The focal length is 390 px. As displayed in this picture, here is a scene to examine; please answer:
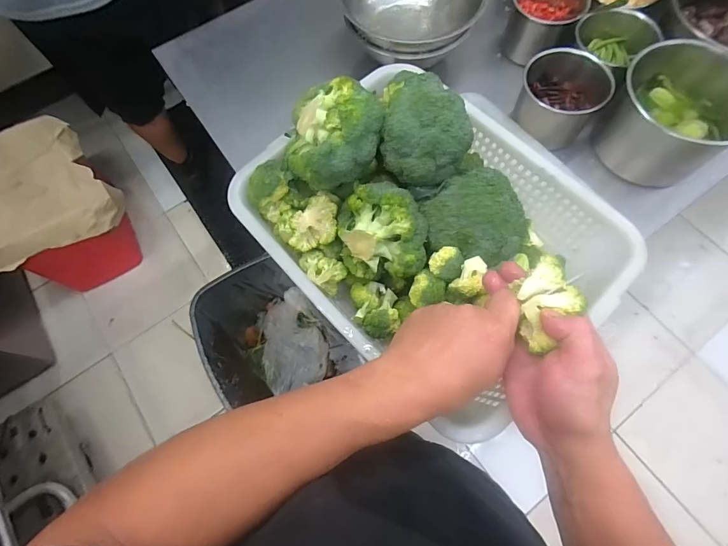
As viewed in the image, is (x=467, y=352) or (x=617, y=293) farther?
(x=617, y=293)

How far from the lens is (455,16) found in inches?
25.12

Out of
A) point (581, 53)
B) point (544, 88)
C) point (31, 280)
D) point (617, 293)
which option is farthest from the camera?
point (31, 280)

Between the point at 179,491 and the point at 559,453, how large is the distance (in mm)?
258

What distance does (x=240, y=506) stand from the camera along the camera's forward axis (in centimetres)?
23.6

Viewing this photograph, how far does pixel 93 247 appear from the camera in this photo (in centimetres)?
123.7

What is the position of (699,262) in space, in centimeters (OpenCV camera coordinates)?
(131.9, -4.1, 152.3)

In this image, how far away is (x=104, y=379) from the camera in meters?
1.313

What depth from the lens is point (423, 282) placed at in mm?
418

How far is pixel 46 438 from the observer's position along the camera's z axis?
106.2cm

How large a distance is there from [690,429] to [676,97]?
118.6cm

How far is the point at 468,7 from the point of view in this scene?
24.84 inches

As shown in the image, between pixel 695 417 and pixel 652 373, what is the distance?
16.7 centimetres

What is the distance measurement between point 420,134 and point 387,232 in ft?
0.343

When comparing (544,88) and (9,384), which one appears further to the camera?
(9,384)

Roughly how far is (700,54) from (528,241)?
1.193 ft

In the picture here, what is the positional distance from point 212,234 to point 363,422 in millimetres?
1382

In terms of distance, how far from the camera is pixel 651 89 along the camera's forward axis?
0.584 meters

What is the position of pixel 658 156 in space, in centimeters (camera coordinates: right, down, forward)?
(43.1, -17.0, 56.6)

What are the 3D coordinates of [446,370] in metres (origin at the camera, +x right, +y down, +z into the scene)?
(0.059, 0.069, 0.277)

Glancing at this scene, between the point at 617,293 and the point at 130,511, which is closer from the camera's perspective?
the point at 130,511

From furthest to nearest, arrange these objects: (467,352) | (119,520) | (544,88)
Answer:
1. (544,88)
2. (467,352)
3. (119,520)

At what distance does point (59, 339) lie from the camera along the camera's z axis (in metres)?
1.287
